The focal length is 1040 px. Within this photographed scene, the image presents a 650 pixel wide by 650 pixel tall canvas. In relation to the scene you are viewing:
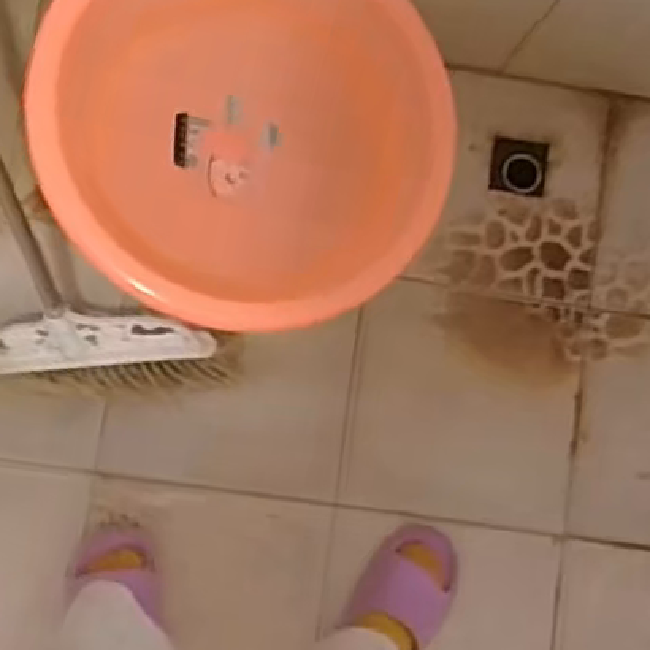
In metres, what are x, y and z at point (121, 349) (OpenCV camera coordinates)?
(-0.225, 0.027, 1.148)

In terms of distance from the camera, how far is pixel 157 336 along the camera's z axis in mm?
1152

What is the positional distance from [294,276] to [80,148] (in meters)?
0.228

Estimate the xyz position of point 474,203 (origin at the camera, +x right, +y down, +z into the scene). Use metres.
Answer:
(0.186, -0.151, 1.295)

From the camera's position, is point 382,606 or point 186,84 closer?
point 186,84

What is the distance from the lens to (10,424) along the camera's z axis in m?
1.198

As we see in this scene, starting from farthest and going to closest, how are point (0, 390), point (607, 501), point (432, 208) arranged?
point (607, 501), point (0, 390), point (432, 208)

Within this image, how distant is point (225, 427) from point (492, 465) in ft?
1.065

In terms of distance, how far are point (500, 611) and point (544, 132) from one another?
1.934 feet

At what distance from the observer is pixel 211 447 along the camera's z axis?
1.214m

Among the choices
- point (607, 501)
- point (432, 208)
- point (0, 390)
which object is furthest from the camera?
point (607, 501)

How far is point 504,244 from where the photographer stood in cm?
130.1

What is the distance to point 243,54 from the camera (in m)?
0.953

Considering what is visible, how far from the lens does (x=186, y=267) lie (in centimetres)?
90.9

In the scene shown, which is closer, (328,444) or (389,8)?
(389,8)

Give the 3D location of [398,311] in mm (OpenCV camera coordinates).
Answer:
(91, -17, 1282)

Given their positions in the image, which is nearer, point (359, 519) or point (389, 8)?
point (389, 8)

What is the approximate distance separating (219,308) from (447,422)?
1.667ft

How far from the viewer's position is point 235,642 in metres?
1.207

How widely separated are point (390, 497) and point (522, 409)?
195mm

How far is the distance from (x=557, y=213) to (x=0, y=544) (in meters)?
0.776

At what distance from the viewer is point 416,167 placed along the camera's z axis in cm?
91.8

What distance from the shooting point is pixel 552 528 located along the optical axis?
49.29 inches
